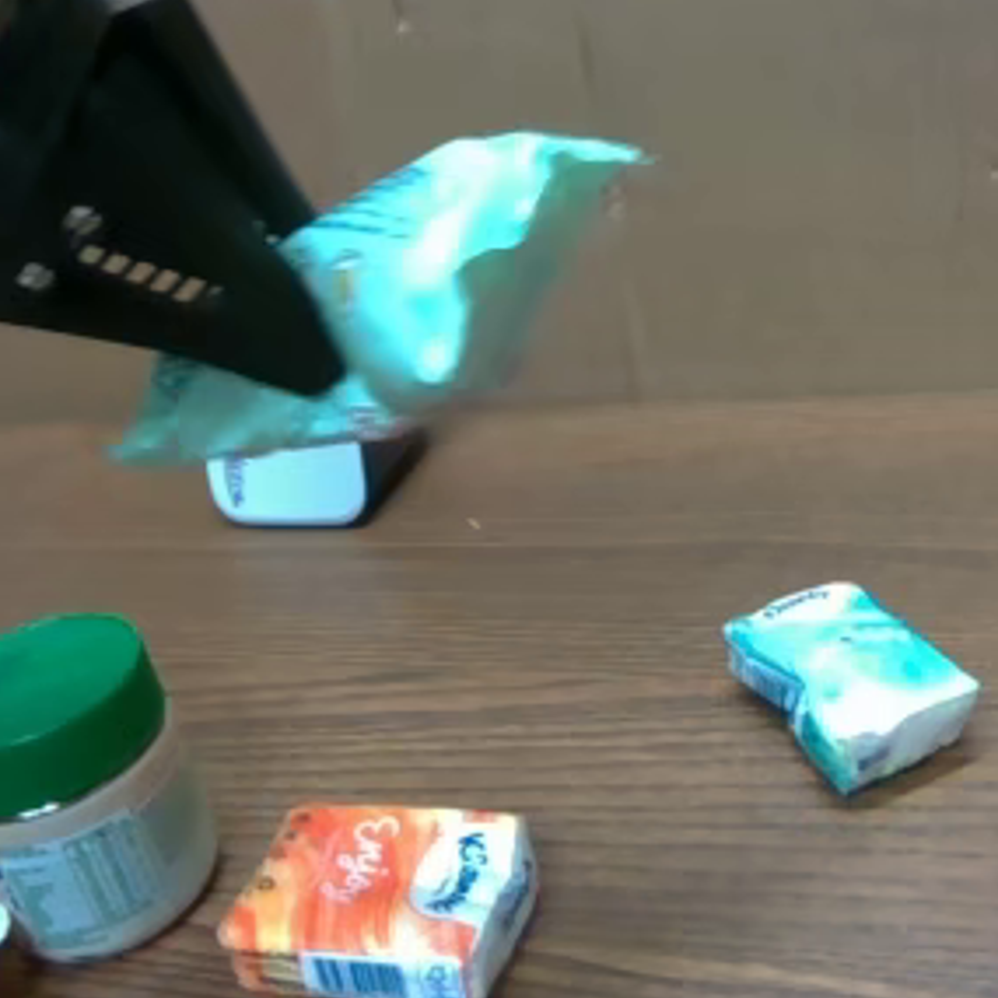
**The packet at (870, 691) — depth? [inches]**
Roughly 13.7 inches

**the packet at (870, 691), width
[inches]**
Roughly 2.8 inches

